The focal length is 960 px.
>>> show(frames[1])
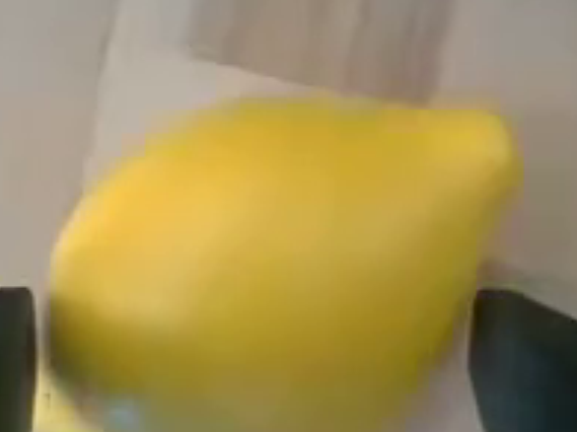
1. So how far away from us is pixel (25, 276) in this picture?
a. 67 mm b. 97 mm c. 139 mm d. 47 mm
c. 139 mm
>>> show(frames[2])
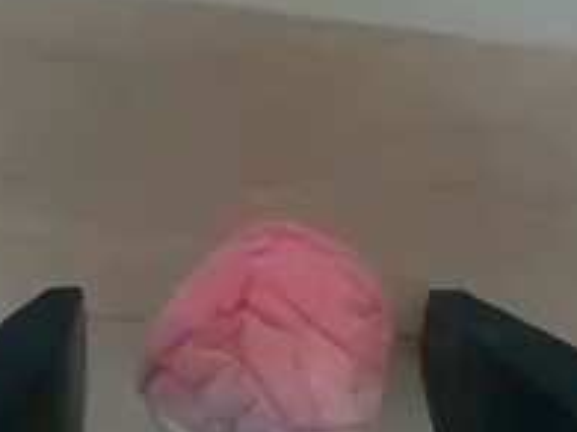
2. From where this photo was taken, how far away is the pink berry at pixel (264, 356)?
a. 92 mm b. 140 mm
a. 92 mm
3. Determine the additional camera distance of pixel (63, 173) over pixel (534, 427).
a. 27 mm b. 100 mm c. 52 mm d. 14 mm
a. 27 mm
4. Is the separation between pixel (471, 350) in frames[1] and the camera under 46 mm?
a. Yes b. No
b. No
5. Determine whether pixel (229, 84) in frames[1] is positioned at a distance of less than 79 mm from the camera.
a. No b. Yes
a. No
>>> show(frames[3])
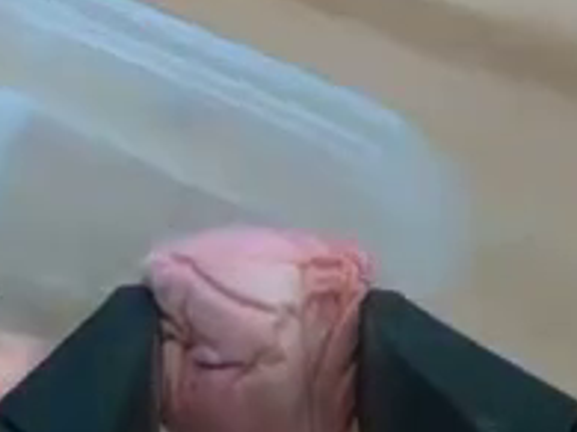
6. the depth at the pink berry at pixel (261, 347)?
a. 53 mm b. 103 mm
b. 103 mm
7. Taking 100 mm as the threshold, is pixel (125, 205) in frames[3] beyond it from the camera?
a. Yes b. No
a. Yes
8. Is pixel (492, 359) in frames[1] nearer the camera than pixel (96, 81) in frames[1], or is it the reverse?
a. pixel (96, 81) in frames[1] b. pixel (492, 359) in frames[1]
b. pixel (492, 359) in frames[1]
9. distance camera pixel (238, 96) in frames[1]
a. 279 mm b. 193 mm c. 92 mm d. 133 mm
d. 133 mm
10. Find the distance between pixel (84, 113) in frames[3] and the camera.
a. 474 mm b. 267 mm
b. 267 mm
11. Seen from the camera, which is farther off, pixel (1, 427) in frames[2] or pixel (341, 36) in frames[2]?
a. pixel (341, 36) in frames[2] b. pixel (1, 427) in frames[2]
a. pixel (341, 36) in frames[2]
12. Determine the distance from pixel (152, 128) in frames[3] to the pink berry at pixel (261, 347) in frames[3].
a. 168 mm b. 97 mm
a. 168 mm
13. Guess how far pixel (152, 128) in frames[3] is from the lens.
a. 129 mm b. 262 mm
b. 262 mm
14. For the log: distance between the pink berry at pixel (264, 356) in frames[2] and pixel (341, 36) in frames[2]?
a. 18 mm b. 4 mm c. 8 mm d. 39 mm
d. 39 mm
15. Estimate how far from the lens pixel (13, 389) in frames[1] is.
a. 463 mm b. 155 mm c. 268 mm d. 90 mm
d. 90 mm
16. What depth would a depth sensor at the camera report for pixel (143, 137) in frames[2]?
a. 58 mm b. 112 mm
b. 112 mm
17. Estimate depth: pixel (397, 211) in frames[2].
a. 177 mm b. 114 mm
b. 114 mm
